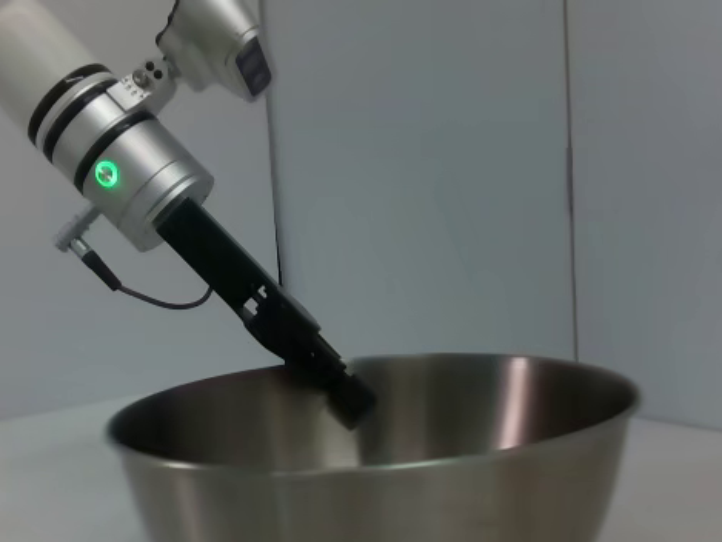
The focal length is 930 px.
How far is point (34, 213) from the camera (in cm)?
85.0
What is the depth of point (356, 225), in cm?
89.5
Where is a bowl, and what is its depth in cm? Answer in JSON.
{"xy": [417, 535], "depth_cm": 30.2}
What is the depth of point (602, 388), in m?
0.404
